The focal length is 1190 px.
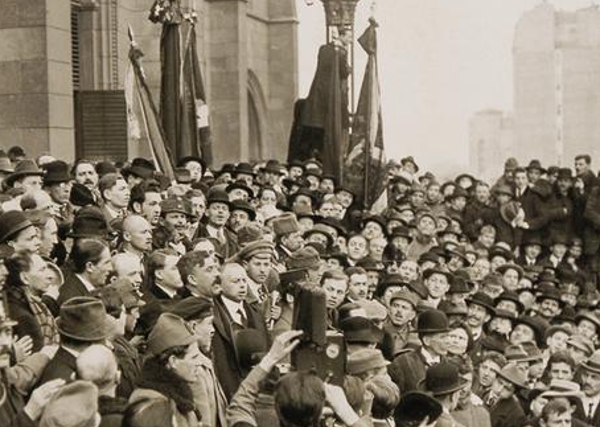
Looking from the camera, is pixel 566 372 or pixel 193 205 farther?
pixel 193 205

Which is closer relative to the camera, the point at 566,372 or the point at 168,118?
the point at 566,372

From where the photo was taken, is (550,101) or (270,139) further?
(550,101)

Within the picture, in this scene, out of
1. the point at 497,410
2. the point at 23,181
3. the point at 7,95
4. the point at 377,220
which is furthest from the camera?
the point at 7,95

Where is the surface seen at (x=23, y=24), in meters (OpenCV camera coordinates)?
(-3.91, -2.67, 17.05)

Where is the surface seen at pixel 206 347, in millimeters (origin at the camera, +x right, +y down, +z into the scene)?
(-505, 725, 6485)

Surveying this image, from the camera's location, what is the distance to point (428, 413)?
18.7 ft

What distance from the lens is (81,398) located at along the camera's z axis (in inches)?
183

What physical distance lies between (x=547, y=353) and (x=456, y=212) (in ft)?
27.1

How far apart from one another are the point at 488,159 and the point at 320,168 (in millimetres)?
38473

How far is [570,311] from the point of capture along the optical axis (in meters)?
12.8

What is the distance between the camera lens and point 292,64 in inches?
1196

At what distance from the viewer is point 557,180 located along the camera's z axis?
1893cm

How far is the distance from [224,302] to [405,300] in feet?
6.97

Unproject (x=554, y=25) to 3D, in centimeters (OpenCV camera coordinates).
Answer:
(1150, -849, 5330)

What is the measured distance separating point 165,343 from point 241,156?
1923 centimetres

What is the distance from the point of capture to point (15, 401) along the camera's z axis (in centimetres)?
572

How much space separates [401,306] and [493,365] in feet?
2.73

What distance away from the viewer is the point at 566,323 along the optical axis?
11911 mm

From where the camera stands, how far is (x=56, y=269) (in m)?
7.37

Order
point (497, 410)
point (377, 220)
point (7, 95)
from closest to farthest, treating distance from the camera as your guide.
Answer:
point (497, 410)
point (377, 220)
point (7, 95)

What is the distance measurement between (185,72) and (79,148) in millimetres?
3785

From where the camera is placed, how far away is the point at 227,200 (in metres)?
10.8
